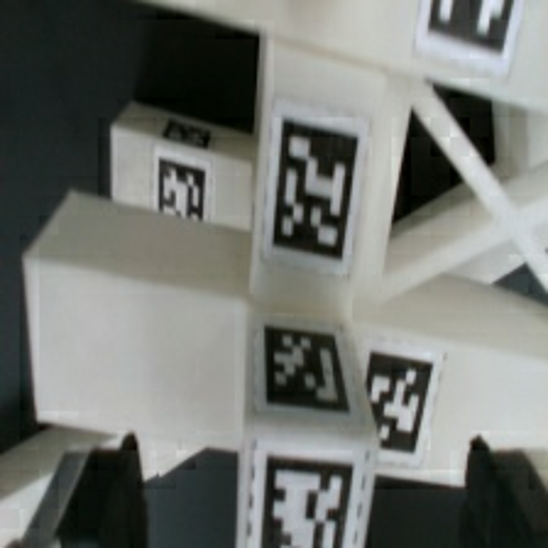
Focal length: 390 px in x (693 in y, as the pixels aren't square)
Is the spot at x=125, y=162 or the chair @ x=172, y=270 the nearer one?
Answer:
chair @ x=172, y=270
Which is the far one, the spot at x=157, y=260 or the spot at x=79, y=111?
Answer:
spot at x=79, y=111
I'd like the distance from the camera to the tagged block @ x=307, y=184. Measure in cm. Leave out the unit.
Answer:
10.2
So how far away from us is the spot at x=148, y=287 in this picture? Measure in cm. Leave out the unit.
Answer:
10.4
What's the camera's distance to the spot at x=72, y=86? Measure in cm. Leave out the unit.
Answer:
18.9
